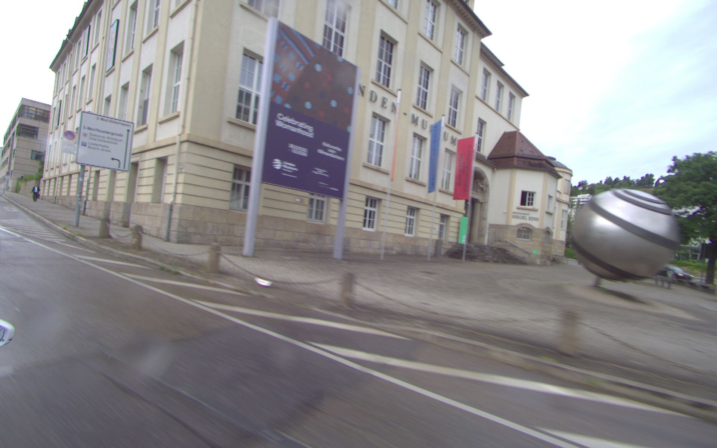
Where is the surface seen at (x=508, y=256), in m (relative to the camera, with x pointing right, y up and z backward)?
(12.46, -1.84, -30.93)

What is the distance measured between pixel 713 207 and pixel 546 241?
11.8 meters

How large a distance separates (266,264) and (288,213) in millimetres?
6381

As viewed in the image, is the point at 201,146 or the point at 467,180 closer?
the point at 201,146

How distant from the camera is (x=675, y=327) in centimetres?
880

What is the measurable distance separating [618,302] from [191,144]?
51.6ft

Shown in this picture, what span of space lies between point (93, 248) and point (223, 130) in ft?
21.3

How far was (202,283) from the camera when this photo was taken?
8095 millimetres

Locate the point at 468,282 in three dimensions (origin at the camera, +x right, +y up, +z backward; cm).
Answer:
(390, -166, -1326)

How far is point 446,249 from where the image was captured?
92.8ft

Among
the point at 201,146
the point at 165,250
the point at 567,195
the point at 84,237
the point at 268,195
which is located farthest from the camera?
the point at 567,195

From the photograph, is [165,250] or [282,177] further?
[282,177]

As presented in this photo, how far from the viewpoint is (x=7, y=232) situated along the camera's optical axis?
12.7 metres

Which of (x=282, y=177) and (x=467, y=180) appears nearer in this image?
(x=282, y=177)

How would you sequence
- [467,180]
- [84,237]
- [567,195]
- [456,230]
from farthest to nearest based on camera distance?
[567,195] > [456,230] > [467,180] > [84,237]

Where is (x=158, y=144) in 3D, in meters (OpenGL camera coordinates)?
(-8.83, 3.79, -16.17)

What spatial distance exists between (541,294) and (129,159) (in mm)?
18086

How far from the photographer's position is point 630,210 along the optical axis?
444 inches

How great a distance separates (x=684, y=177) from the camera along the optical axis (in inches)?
1087

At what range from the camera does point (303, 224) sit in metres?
18.3

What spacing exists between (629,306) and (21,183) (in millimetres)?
87269

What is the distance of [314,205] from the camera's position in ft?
63.6

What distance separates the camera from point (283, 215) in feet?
57.3
